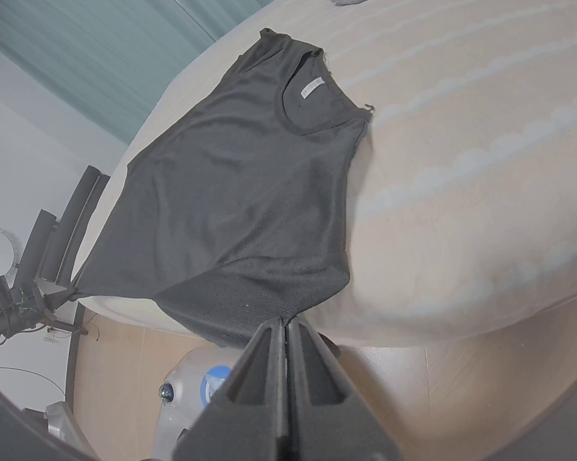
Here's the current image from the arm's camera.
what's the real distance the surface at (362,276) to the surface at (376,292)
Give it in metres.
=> 0.014 m
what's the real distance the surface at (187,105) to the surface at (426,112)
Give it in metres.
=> 0.596 m
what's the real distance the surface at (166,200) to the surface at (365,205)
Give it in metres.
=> 0.262 m
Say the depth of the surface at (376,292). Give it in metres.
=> 0.131 m
